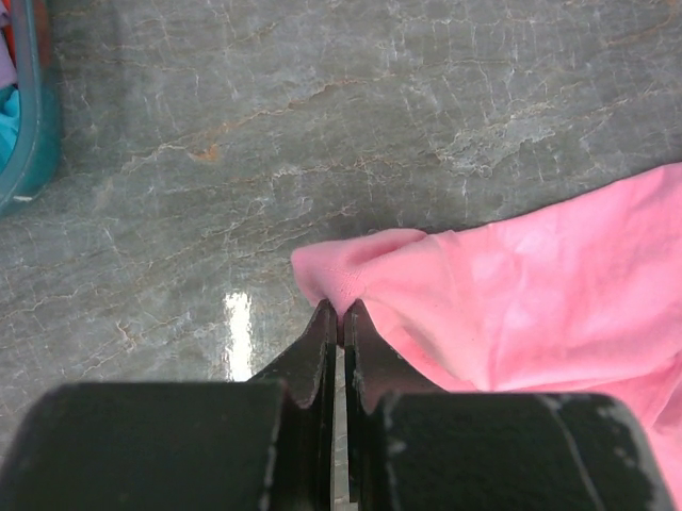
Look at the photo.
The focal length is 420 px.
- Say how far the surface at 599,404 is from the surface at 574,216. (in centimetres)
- 32.8 centimetres
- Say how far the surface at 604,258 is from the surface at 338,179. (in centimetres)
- 21.4 centimetres
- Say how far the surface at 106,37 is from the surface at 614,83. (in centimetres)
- 38.6 centimetres
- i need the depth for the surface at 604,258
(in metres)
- 0.319 metres
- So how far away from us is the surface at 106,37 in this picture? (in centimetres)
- 29.3 centimetres
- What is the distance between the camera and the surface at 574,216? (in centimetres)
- 31.9 centimetres
